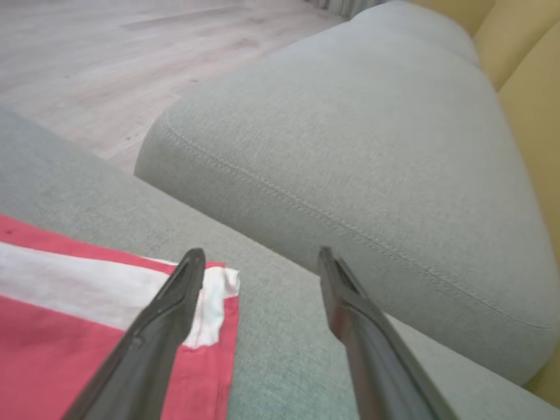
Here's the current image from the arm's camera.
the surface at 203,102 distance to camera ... 37.6cm
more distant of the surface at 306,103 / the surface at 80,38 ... the surface at 80,38
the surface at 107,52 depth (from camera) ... 114.5cm
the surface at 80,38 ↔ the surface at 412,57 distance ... 127.9cm
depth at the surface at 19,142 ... 22.1cm
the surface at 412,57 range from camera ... 75.5cm
